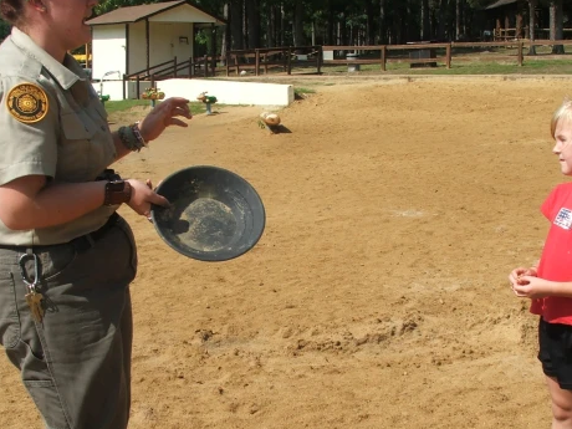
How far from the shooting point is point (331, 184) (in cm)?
1171

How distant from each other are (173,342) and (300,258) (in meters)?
2.28

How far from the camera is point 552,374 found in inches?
120

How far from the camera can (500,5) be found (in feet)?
172

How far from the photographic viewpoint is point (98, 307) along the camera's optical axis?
258cm

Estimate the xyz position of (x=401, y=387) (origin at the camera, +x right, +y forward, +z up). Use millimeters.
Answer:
(616, 4575, -925)

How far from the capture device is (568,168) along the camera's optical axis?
2.94 m

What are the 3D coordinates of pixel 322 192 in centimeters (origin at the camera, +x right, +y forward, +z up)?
(48, 1114, 29)

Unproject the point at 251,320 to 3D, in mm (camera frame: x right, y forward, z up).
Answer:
(-232, 5885, -723)

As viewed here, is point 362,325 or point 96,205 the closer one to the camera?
point 96,205

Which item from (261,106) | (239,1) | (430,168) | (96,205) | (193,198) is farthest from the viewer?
(239,1)

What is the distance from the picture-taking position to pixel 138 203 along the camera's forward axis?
259 cm

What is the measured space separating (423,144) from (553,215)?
39.6 ft

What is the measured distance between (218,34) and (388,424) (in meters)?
64.2

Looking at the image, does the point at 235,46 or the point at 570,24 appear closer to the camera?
the point at 235,46

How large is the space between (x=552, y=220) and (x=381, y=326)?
8.85 feet

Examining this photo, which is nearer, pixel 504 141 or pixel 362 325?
pixel 362 325

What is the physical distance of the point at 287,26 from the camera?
71876 mm

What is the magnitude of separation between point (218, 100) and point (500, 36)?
33.3m

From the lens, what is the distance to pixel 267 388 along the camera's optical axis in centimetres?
467

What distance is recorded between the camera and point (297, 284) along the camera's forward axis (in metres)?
6.74

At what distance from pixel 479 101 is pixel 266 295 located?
13.5m

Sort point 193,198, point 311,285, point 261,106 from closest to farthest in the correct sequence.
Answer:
point 193,198, point 311,285, point 261,106
